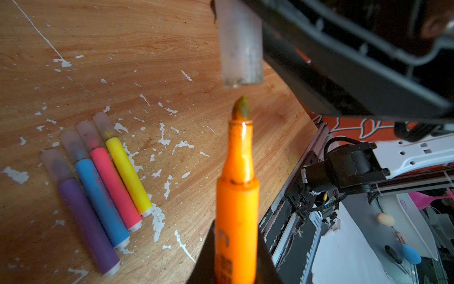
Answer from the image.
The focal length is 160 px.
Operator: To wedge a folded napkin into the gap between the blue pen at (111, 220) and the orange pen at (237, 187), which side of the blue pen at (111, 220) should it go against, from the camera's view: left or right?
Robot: right
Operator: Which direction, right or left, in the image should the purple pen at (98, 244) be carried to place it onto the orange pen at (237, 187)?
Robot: right
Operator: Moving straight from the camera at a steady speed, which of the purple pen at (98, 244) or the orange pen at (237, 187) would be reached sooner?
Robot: the orange pen
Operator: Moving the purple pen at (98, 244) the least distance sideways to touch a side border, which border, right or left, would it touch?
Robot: left
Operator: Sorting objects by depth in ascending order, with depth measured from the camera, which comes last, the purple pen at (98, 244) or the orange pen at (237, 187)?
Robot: the purple pen
